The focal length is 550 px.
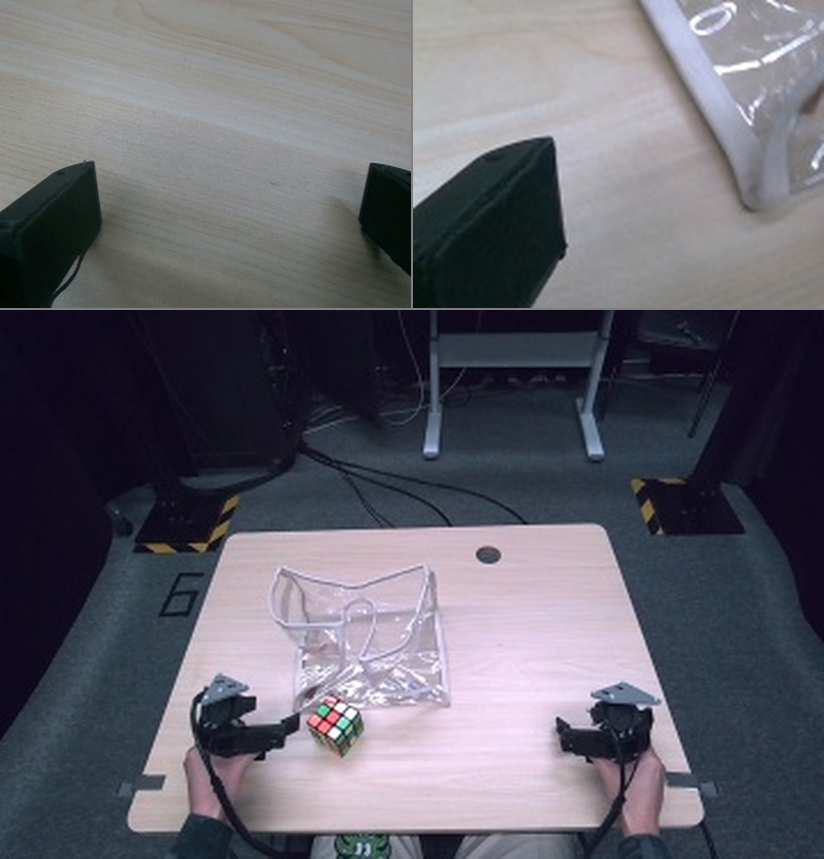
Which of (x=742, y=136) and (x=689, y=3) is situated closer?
(x=742, y=136)

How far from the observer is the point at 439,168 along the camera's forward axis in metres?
0.160

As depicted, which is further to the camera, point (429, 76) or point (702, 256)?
point (429, 76)

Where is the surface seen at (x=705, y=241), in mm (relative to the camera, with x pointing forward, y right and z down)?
(148, 24, 24)

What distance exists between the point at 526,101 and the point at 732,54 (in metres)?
0.067

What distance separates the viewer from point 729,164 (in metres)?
0.159

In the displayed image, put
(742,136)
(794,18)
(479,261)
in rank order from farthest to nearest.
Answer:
(794,18), (742,136), (479,261)

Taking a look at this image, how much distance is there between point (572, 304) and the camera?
142 mm

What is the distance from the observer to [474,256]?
7.5cm

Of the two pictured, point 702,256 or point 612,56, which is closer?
point 702,256

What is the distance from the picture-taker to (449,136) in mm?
165

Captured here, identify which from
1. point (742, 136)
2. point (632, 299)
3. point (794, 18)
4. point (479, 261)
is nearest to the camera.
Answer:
point (479, 261)

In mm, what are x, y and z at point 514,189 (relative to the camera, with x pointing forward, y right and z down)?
(85, -14, 5)

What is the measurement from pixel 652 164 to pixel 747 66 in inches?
1.90

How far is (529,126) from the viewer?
166mm

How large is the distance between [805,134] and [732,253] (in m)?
0.046

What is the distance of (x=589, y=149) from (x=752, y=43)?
0.066m

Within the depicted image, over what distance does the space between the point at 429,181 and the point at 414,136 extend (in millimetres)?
15

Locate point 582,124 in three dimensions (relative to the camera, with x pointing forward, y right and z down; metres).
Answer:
(0.166, -0.010, -0.009)

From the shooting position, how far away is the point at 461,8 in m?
0.187

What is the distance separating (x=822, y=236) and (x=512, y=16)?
120 mm

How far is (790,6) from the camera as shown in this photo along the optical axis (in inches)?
7.42

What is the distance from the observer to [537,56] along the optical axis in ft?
0.585
